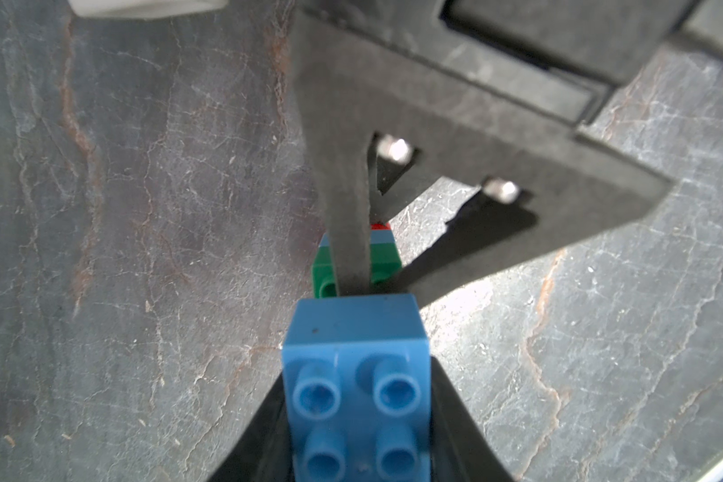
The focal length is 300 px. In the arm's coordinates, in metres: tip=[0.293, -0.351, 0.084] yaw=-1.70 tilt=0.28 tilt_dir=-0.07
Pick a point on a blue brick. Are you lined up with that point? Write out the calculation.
Blue brick: at (355, 356)
Where the gripper would land: (358, 378)
Offset right in the picture ≈ 0.000 m
Offset up in the picture ≈ 0.023 m
Picture right, in the arm's axes = (cos(yaw), sin(yaw)) = (cos(-1.70), sin(-1.70)) = (-0.129, -0.992)
Picture up, in the arm's axes = (-sin(yaw), cos(yaw)) = (0.992, -0.129)
Move = offset right × picture right + offset up × picture up = 0.000 × (-0.129, -0.992) + 0.023 × (0.992, -0.129) = (0.023, -0.003) m
New position = tip + move = (0.293, -0.351) + (0.023, -0.003) = (0.316, -0.354) m
Distance to move = √(0.023² + (-0.003)²) = 0.023 m
Lined up (within 0.02 m)? 0.023 ≥ 0.02, so no
